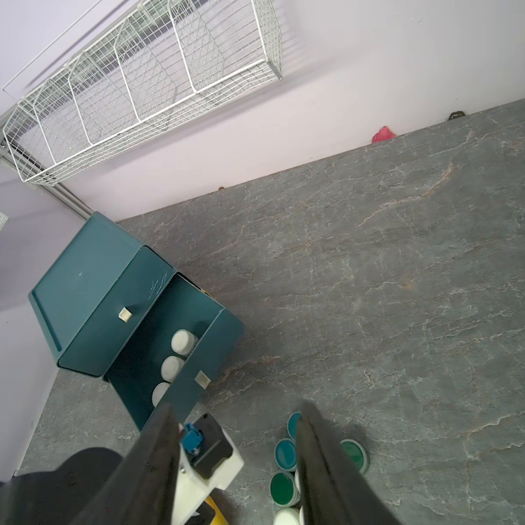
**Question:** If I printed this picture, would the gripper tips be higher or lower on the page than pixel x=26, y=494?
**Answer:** Higher

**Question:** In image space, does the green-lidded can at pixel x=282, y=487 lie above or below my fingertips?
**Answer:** Below

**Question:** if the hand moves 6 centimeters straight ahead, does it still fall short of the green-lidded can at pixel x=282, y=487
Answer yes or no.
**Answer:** Yes

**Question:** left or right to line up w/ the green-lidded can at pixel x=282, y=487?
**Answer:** right

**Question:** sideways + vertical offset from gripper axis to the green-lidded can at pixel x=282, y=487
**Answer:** 5.8 centimeters right; 31.2 centimeters down

